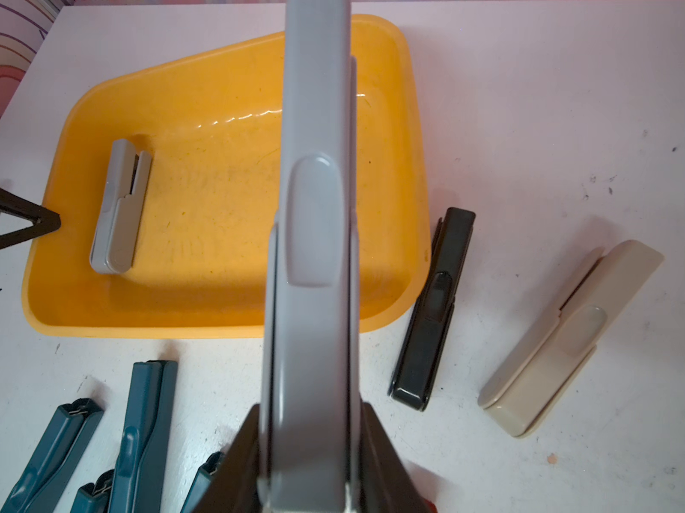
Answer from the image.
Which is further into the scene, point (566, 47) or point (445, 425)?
Point (566, 47).
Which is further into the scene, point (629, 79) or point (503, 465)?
Point (629, 79).
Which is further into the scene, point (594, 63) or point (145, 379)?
Point (594, 63).
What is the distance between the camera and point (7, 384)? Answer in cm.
Approx. 29.0cm.
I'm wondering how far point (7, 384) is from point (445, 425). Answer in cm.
Approx. 45.9cm.
